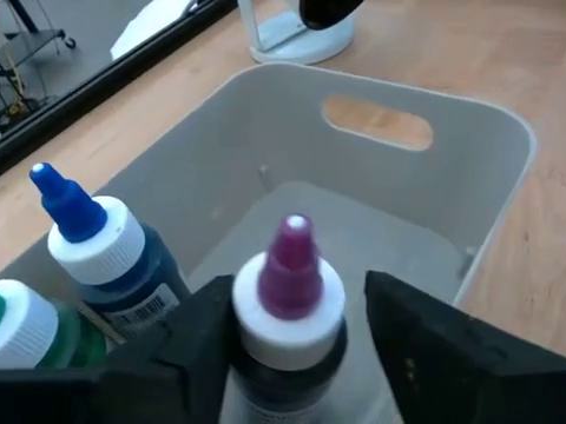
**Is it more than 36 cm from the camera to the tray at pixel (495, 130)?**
No

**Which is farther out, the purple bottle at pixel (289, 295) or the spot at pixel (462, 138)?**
spot at pixel (462, 138)

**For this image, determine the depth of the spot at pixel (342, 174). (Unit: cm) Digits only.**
22.5

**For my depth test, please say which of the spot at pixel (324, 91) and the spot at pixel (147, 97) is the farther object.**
spot at pixel (147, 97)

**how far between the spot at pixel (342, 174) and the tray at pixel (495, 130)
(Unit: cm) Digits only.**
8.7

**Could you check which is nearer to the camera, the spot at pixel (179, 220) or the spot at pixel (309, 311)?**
spot at pixel (309, 311)

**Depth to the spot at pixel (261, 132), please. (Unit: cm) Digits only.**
21.7

